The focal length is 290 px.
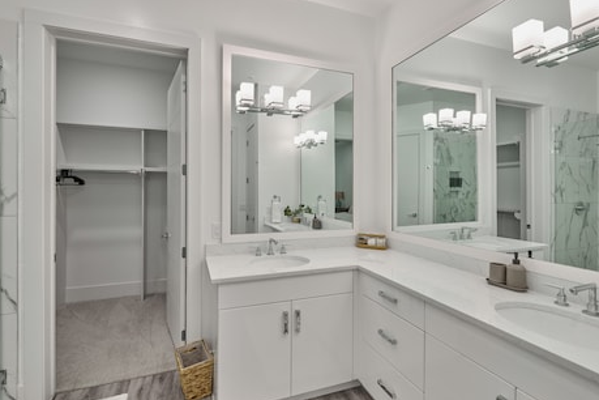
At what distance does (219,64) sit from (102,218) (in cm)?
248

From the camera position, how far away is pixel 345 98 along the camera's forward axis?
2.55m

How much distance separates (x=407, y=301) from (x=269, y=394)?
38.3 inches

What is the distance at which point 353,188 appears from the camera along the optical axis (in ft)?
8.45

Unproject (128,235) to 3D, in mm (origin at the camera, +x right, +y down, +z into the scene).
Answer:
(-2082, 425, 3501)

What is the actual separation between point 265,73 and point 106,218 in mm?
2629

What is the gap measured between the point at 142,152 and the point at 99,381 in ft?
7.48

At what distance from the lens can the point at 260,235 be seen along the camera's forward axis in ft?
7.43

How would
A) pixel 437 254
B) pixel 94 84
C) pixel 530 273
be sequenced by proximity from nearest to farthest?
pixel 530 273 < pixel 437 254 < pixel 94 84

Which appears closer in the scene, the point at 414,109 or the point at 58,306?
the point at 414,109

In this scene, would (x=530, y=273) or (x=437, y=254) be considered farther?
(x=437, y=254)

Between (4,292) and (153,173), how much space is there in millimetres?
2107

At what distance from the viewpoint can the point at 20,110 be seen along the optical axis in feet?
5.46

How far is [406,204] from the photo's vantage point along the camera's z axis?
2394mm

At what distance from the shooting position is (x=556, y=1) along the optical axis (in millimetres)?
1391

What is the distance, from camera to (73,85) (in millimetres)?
3023

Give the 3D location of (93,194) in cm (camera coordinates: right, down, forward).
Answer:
(-243, -8, 336)

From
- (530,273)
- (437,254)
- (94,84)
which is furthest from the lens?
(94,84)

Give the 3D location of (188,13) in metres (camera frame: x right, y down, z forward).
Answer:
(-0.80, -1.34, 2.04)

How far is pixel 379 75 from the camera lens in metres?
2.61

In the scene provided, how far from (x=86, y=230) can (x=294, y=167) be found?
2.66 m

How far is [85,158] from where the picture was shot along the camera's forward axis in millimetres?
3285

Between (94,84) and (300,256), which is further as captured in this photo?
(94,84)
